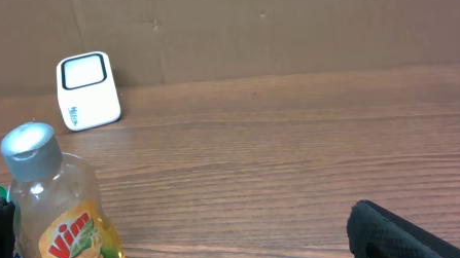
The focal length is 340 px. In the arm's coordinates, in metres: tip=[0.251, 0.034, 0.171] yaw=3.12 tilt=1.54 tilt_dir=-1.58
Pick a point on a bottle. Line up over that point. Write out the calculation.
Bottle: pixel (67, 240)
Where the gripper would land: below the image
Gap right in the image: about -0.093 m
Gap up in the image: about 0.079 m
Image right, in the arm's axes = (cos(yaw), sin(yaw)) = (cos(3.12), sin(3.12)) = (-1.000, 0.022)
Image up, in the arm's axes = (-sin(yaw), cos(yaw)) = (-0.022, -1.000)
Move = gap right * image right + gap up * image up = -0.093 * (-1.000, 0.022) + 0.079 * (-0.022, -1.000) = (0.091, -0.081) m
Goal = tip + move = (0.251, 0.034) + (0.091, -0.081) = (0.342, -0.047) m
Length of the move = sqrt(0.091^2 + (-0.081)^2) = 0.122 m
Lined up already (within 0.02 m)? 0.122 >= 0.02, so no
